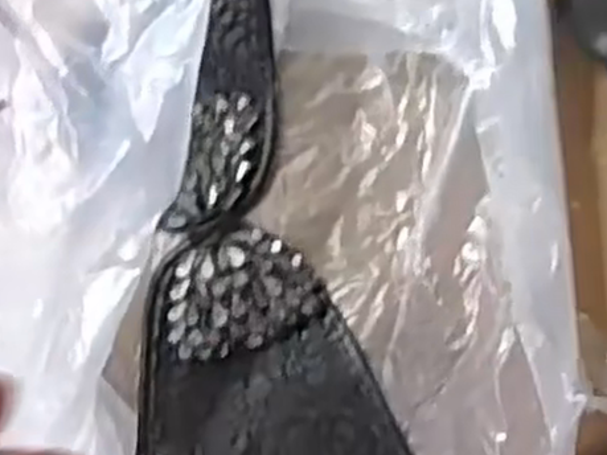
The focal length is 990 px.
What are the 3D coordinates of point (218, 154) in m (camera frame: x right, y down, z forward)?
(-0.030, -0.026, 0.349)

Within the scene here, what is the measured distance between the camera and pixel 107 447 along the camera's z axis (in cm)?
32.9

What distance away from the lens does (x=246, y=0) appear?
351 mm

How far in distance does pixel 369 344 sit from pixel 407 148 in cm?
7.2

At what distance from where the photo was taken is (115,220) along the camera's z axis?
0.28 metres

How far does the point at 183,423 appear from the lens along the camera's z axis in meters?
0.35

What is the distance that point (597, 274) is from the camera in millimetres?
362

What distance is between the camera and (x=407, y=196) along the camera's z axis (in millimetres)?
362

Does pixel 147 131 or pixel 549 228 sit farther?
pixel 549 228

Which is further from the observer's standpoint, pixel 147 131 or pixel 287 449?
pixel 287 449

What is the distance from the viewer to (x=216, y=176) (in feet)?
1.15

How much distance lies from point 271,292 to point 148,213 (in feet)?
0.27

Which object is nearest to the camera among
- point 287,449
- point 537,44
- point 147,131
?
point 147,131

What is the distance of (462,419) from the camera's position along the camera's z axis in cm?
33.4

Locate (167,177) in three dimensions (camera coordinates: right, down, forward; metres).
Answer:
(-0.039, -0.014, 0.281)

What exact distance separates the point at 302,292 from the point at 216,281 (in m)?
0.03

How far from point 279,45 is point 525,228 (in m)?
0.11

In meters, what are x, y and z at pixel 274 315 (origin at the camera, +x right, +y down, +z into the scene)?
(-0.010, 0.031, 0.352)

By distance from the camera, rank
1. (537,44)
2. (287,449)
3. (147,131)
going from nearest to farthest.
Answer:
1. (147,131)
2. (537,44)
3. (287,449)

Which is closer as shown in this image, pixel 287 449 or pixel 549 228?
pixel 549 228

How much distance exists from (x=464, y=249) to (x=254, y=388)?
90mm

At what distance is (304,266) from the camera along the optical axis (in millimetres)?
358
